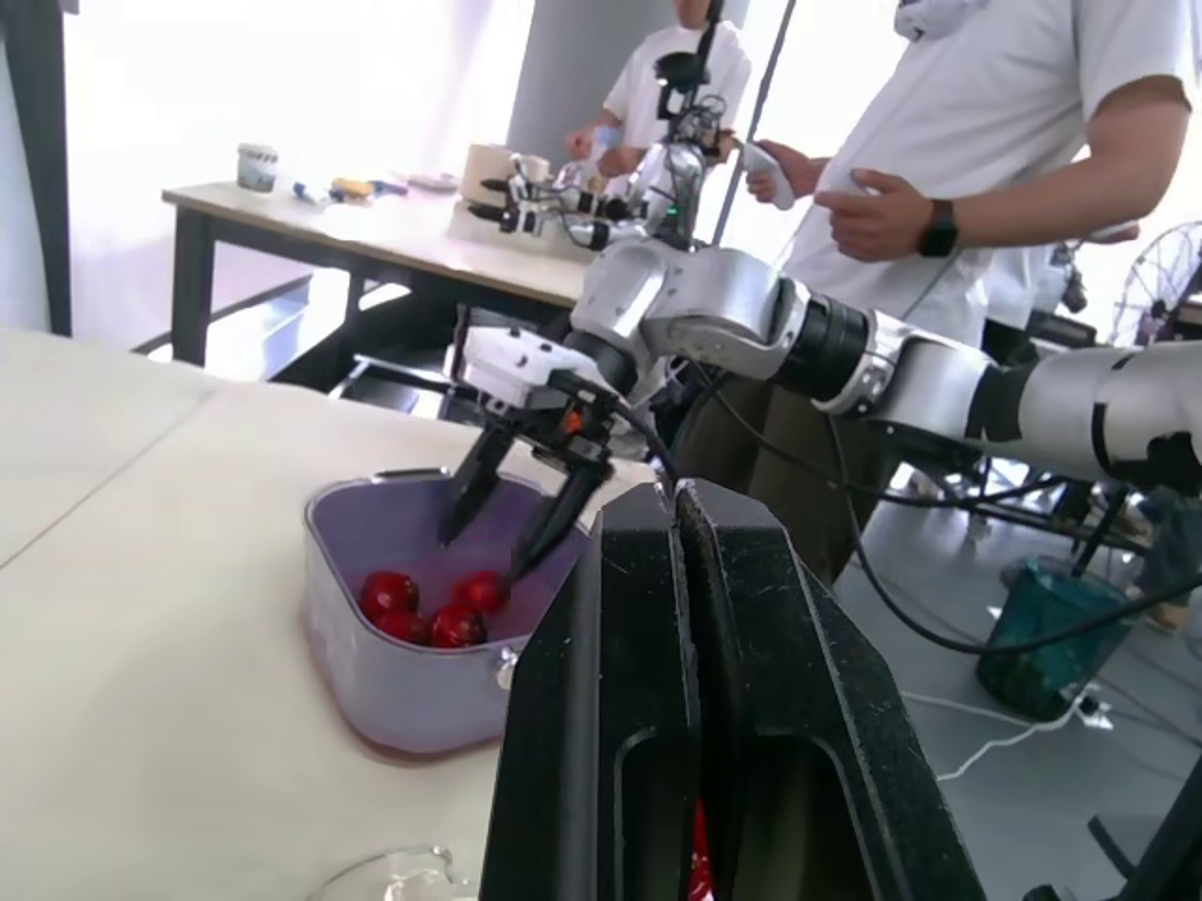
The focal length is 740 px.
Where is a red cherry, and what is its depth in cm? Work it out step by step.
Position in the image: (457, 624)
Endpoints: (432, 626), (485, 626)
Size in pixels = 485 - 432 = 53 px
True size ≈ 2.6 cm
Depth = focal length * true size / size in pixels = 740 * 2.6 / 53 = 36.3 cm
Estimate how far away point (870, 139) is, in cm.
94.7
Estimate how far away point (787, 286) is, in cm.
39.3
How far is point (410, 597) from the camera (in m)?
0.380
